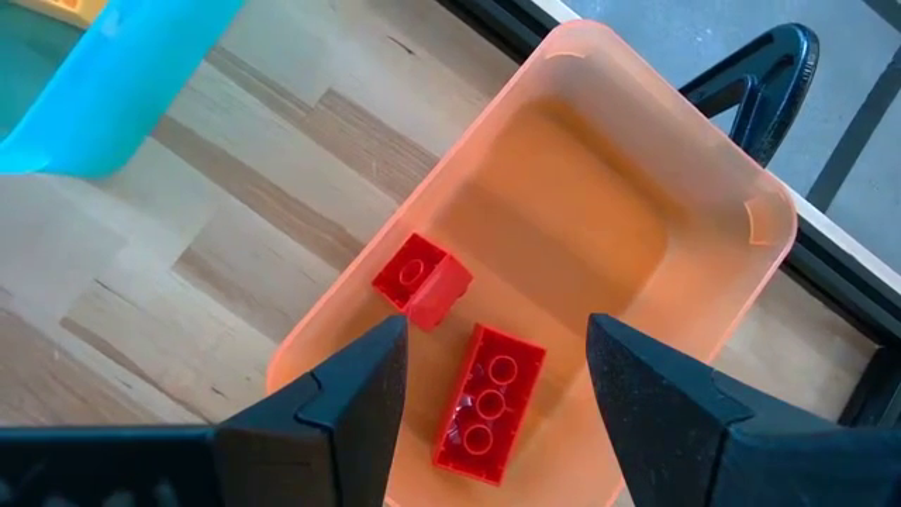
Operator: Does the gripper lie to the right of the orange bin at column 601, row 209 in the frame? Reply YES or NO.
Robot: NO.
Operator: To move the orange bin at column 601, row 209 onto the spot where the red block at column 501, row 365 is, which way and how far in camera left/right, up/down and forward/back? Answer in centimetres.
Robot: 5.6 to the left; 7.4 down; 3.2 back
